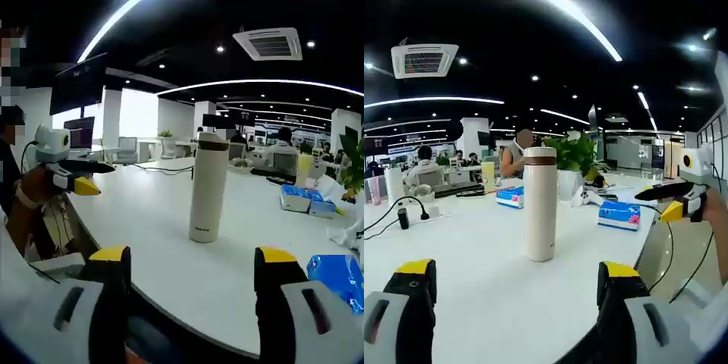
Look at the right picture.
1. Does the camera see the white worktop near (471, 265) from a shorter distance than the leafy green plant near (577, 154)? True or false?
true
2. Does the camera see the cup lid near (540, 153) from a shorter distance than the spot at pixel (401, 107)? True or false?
true
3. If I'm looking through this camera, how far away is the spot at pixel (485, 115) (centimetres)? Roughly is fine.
The spot at pixel (485, 115) sits about 551 cm away.
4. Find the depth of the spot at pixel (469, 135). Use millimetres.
Roughly 5331 mm.
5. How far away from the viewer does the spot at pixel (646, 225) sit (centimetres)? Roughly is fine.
I'd say 45 cm.
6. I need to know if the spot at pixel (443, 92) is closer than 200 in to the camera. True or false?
true
